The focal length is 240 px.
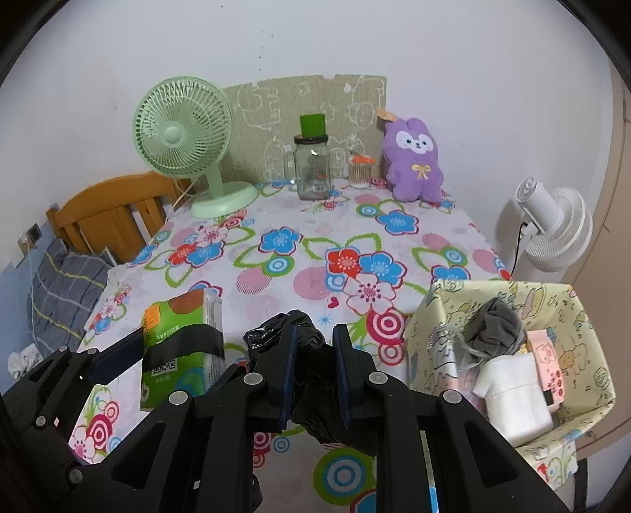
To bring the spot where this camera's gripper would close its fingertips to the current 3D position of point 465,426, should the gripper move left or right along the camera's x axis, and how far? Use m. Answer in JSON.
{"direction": "right", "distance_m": 0.046}

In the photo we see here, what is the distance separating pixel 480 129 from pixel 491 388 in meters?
0.668

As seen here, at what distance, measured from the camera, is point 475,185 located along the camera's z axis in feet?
1.922

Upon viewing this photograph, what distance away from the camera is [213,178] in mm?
507

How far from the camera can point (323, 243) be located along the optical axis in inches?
15.57

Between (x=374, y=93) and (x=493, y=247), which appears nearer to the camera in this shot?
(x=374, y=93)

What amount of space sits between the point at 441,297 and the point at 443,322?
0.074 feet

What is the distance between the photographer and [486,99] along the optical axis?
405 mm

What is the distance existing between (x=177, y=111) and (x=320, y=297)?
1.307ft

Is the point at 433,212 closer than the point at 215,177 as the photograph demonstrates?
Yes

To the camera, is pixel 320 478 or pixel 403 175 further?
pixel 403 175

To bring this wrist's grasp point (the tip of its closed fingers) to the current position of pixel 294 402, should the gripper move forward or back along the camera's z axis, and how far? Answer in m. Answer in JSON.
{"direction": "back", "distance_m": 0.024}

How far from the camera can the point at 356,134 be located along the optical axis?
0.540 metres

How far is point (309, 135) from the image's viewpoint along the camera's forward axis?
432 millimetres

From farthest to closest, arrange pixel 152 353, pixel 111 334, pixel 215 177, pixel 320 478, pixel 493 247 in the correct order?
1. pixel 493 247
2. pixel 215 177
3. pixel 111 334
4. pixel 320 478
5. pixel 152 353

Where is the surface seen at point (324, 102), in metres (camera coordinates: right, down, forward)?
(0.027, -0.409, 0.489)

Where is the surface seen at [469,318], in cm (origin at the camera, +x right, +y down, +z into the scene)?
(14.6, 4.5, 19.2)

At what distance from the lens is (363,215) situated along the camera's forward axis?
459 millimetres

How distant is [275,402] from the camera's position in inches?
2.78

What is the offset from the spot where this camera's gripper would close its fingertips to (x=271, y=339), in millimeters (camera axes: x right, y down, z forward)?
(-25, 3, 6)

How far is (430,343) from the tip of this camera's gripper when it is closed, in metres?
0.089

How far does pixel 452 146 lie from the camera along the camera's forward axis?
0.522 metres

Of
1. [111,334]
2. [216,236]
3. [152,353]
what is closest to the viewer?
[152,353]

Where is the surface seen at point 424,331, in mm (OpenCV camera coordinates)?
(88, 48, 174)

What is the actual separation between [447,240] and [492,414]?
1.038 ft

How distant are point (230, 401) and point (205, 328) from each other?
0.066 metres

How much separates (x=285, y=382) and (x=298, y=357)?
0.035m
